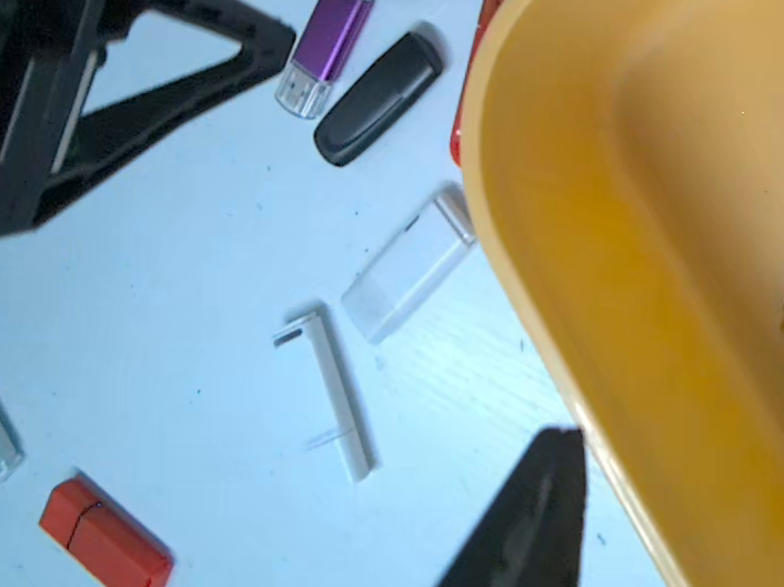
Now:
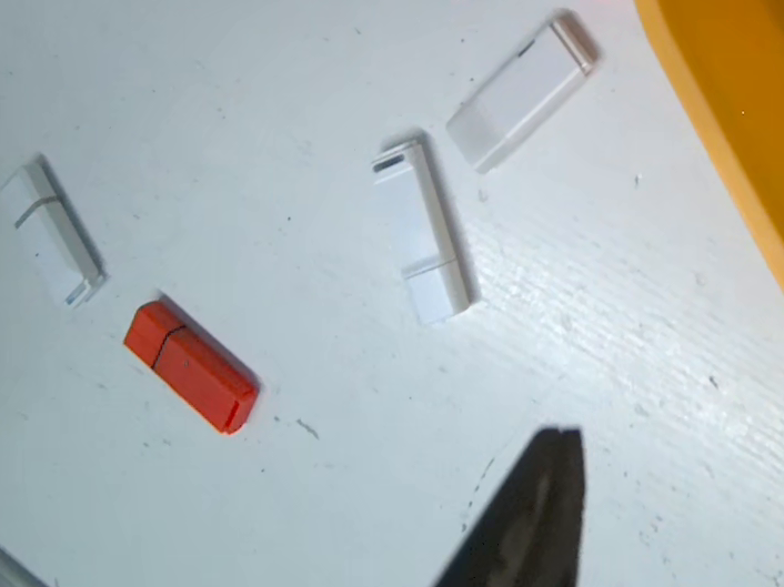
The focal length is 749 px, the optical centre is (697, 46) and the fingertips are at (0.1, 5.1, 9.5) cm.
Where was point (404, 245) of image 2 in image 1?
[306, 416]
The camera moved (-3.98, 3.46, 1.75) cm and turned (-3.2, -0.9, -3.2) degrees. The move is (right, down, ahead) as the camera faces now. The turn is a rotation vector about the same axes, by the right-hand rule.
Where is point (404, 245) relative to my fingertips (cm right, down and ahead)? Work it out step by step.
In image 1: (306, 416)
Lens distortion: small, but non-square pixels can throw off triangulation
Estimated depth ≈ 24.6 cm
Right of the camera ≈ -9.7 cm
Down from the camera ≈ 6.1 cm
From the fingertips = (right, down, depth) − fingertips = (-9.7, 6.1, 24.6) − (0.1, 5.1, 9.5) = (-9.8, 1.0, 15.1) cm
Between the fingers? no
